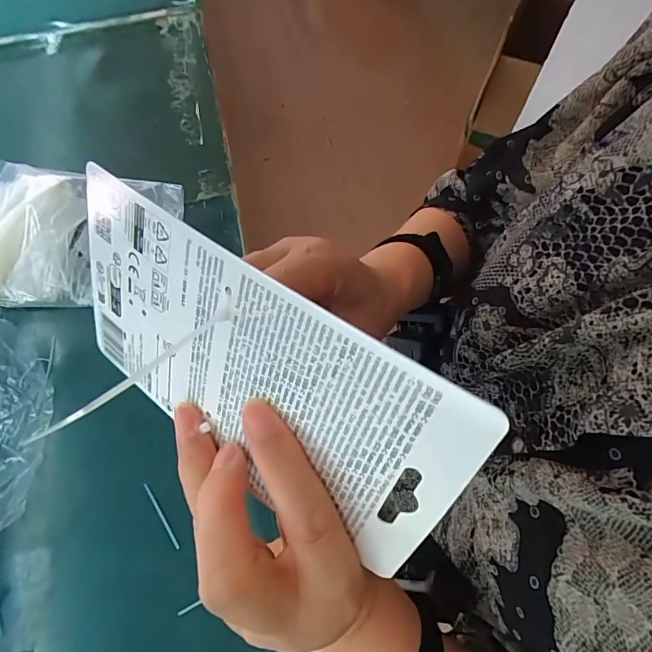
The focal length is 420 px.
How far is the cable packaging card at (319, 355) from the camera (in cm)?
16.0
